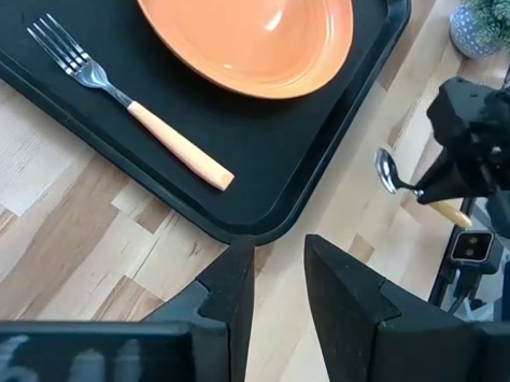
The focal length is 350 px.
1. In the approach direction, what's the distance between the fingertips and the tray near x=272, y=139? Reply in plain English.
Looking down the gripper's axis, the fingertips are behind the tray near x=272, y=139 by 27 centimetres.
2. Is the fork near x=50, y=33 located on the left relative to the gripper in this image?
Yes.
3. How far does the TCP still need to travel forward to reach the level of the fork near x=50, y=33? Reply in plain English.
Along the tool axis, the fork near x=50, y=33 sits beyond the tool tip by 22 centimetres.
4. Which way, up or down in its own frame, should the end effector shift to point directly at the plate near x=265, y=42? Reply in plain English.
In gripper coordinates, pointing straight at the plate near x=265, y=42 requires the gripper to move up.
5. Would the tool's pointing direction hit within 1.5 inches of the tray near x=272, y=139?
Yes.
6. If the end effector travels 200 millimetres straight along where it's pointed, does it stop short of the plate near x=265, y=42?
Yes.
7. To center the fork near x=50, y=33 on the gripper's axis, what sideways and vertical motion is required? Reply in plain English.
The alignment correction needed for the fork near x=50, y=33 in the gripper's own frame is 18 centimetres left and 8 centimetres up.
